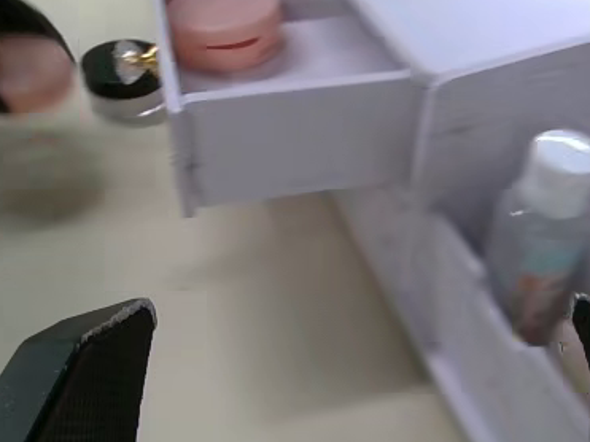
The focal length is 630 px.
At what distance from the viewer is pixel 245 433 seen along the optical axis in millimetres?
242

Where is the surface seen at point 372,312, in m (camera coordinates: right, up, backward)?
(0.036, -0.042, -0.285)

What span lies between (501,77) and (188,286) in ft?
0.543

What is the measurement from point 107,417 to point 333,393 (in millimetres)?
188

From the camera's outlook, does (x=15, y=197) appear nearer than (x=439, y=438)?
No

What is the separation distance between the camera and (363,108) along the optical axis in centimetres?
21.9

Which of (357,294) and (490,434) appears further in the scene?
(357,294)

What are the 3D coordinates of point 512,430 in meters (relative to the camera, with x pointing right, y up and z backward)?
(0.076, -0.072, -0.210)

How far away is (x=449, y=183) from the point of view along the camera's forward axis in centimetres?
23.7

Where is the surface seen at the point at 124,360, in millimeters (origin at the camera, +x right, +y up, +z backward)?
(-23, -19, -84)

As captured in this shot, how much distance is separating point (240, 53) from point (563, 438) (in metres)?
0.202

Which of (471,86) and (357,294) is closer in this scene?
(471,86)

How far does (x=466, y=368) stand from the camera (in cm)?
23.5

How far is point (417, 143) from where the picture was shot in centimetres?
23.5

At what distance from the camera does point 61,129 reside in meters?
0.383

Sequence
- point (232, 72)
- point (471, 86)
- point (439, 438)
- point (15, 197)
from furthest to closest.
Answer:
point (15, 197) > point (232, 72) > point (439, 438) > point (471, 86)

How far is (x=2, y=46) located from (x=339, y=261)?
0.205 m

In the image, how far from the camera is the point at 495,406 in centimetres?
22.0

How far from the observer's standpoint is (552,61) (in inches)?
8.39

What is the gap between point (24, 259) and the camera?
0.307m

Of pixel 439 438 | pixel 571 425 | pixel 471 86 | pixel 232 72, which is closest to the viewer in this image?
pixel 571 425

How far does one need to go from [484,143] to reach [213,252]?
14.3 centimetres

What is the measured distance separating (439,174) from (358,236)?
81mm
